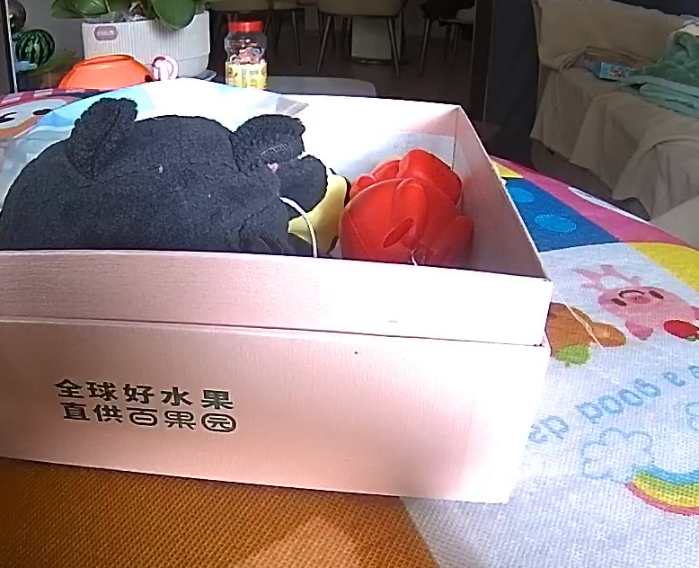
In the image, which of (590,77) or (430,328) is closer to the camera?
(430,328)

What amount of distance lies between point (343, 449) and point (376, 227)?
97 millimetres

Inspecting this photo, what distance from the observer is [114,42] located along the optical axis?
113.0 centimetres

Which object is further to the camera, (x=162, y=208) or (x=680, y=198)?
(x=680, y=198)

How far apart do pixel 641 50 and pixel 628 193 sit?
0.798 m

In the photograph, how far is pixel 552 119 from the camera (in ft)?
5.584

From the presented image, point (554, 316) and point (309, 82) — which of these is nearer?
point (554, 316)

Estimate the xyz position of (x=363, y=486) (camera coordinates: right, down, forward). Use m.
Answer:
(0.004, 0.052, 0.168)

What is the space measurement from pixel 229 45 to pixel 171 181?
1146 mm

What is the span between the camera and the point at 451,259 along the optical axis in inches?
9.32

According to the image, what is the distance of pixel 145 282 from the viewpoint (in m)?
0.146

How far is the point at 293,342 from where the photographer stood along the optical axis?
15.0 cm

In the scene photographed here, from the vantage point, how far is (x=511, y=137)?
2081 mm

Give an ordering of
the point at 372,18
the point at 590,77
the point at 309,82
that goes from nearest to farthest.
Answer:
the point at 309,82
the point at 590,77
the point at 372,18

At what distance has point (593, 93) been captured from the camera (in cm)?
142.5

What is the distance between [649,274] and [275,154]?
0.203 m

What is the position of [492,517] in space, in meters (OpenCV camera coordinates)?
(0.039, 0.060, 0.167)

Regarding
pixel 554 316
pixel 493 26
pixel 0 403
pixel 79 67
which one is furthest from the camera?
pixel 493 26

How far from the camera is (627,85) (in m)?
1.392

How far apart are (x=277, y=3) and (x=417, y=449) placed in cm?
439.9

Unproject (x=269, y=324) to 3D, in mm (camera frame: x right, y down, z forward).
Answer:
(-18, 9, 148)

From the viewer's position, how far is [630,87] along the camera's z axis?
137.6 centimetres

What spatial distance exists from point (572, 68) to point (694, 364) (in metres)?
1.643
